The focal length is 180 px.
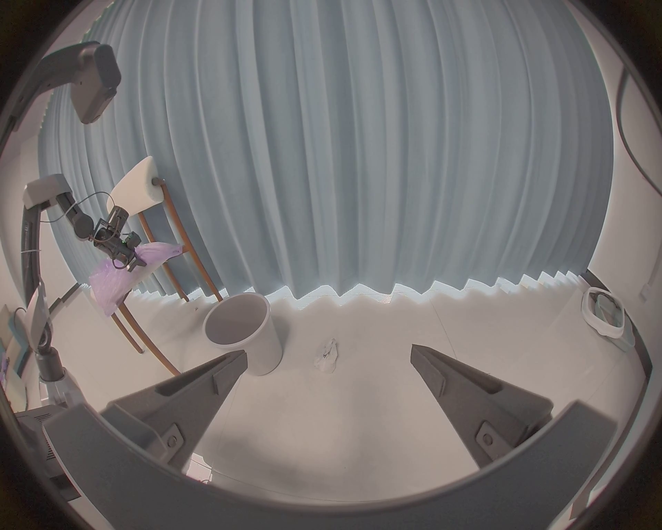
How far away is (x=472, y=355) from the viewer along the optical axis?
1.684 ft

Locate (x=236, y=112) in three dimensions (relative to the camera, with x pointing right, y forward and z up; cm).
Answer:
(-33.1, 46.5, 54.2)

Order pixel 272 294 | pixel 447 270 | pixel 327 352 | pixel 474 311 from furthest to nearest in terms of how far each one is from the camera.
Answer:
1. pixel 272 294
2. pixel 447 270
3. pixel 474 311
4. pixel 327 352

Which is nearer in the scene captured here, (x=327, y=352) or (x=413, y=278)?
(x=327, y=352)

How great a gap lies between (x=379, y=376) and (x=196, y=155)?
42.30 inches

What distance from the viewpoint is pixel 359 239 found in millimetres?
758

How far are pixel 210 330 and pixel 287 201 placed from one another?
1.755 ft

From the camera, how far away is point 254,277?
845mm

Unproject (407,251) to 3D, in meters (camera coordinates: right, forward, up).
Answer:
(0.331, 0.736, 0.063)

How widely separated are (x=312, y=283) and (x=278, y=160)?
22.77 inches

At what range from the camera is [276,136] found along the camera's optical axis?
0.52m

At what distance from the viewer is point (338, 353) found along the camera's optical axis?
62.8 centimetres

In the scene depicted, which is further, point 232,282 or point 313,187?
point 232,282

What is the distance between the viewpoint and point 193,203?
641mm

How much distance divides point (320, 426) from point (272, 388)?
210 millimetres

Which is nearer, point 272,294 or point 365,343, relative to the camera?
point 365,343

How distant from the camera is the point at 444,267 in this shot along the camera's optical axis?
791 mm

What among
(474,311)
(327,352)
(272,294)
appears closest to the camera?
(327,352)

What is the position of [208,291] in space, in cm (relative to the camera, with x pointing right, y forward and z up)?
(-74.3, 95.5, -15.3)

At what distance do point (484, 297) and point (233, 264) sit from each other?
1.31 meters

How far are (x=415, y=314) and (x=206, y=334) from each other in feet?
2.66

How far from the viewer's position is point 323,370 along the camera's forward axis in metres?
0.56

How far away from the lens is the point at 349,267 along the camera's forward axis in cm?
81.5
